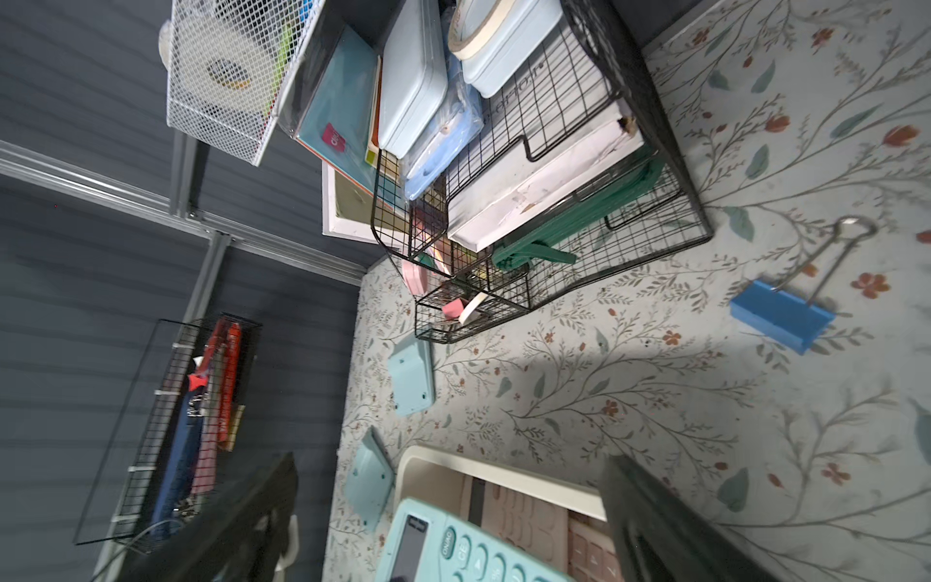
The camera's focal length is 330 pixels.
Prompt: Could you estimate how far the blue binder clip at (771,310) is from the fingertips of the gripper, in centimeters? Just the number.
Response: 29.6

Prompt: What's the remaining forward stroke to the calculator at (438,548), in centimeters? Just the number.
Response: 7.3

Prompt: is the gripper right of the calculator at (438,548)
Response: yes

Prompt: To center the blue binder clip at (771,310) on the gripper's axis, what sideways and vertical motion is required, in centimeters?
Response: 24.7 right / 4.1 down

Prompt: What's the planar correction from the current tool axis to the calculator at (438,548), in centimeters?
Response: 1.1 left / 18.5 down

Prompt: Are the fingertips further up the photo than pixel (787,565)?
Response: yes

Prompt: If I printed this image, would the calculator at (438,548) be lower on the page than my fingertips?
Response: yes

